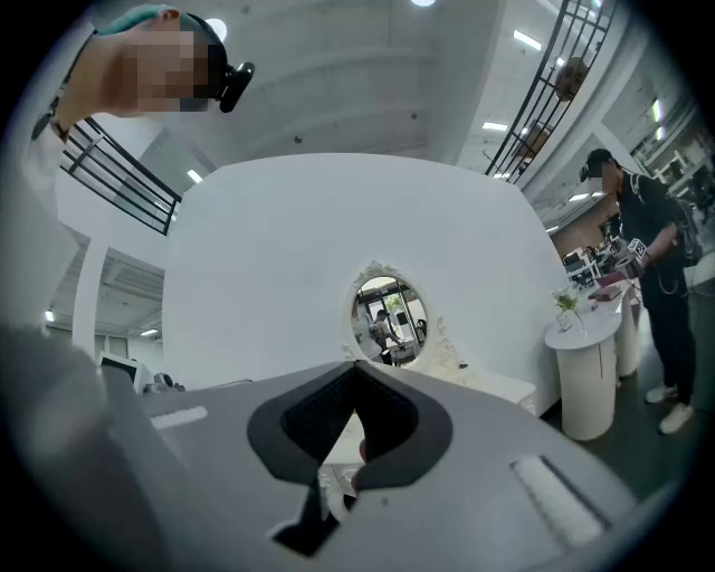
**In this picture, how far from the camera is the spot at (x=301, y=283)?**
approx. 44.3 in

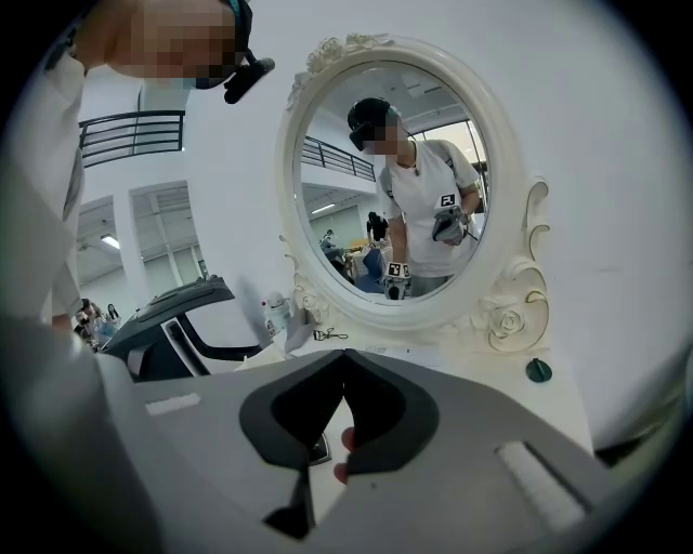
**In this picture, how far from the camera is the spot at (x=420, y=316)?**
approx. 12.4 in

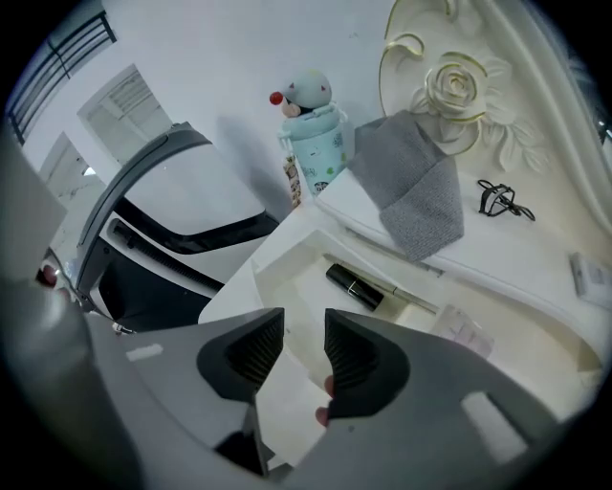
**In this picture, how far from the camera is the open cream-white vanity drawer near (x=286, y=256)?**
approx. 7.2 in

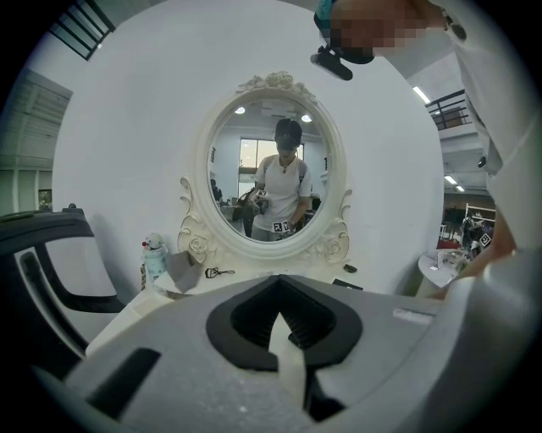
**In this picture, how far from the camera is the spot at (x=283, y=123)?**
approx. 16.6 in

